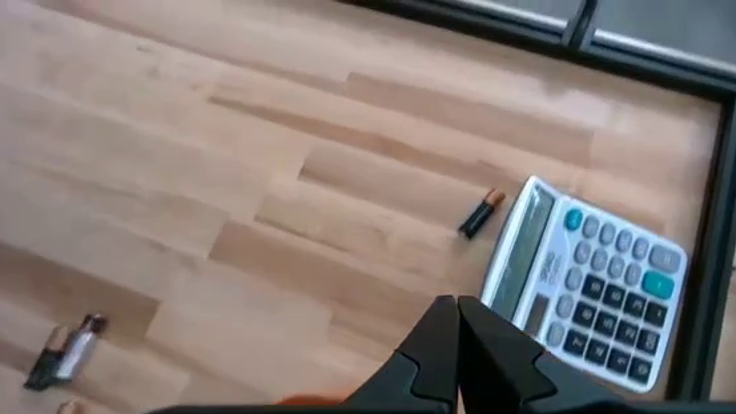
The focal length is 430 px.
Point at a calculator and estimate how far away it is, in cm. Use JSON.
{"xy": [586, 273], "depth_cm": 32.4}
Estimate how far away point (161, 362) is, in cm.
33.9
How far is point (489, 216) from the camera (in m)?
0.355
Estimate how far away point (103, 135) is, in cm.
39.3
